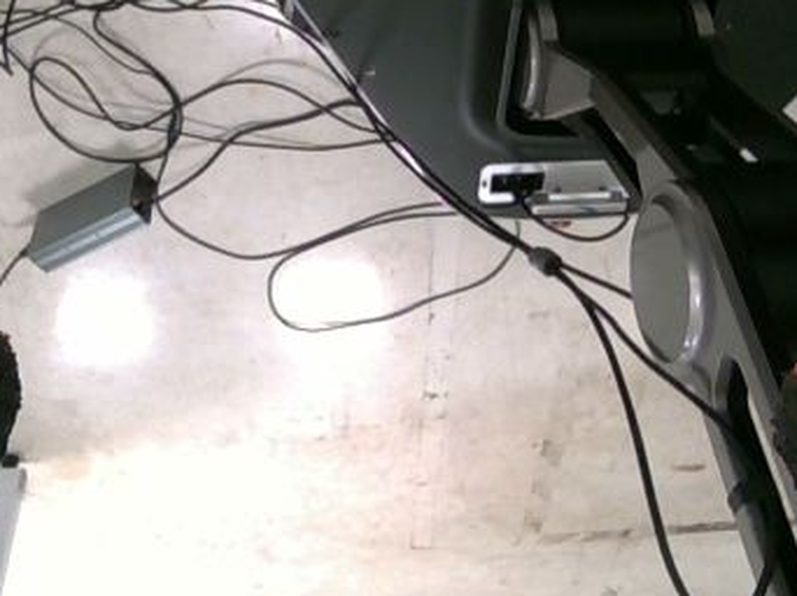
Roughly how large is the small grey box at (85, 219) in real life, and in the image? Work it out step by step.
Actual span ≈ 21.6 cm
Edges: (29, 246), (154, 188)
Span in pixels = sqrt((154 - 29)^2 + (246 - 188)^2) = 138 px
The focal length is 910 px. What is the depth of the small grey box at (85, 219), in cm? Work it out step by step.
Depth = focal length * actual span / span in pixels = 910 * 21.6 / 138 = 142.4 cm
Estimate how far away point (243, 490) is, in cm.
206.0
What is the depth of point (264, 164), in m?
1.404
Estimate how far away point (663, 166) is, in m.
0.604
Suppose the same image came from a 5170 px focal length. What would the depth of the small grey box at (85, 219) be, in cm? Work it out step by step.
Depth = focal length * actual span / span in pixels = 5170 * 21.6 / 138 = 809.2 cm
